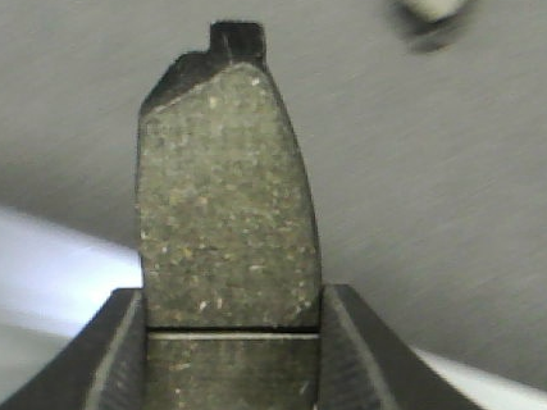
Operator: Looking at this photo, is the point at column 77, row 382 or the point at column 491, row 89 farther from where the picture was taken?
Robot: It's the point at column 491, row 89.
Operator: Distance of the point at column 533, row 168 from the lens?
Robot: Close to 28.4 centimeters.
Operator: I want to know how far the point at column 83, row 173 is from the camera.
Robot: Close to 29.5 centimeters.
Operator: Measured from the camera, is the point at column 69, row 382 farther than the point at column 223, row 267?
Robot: nope
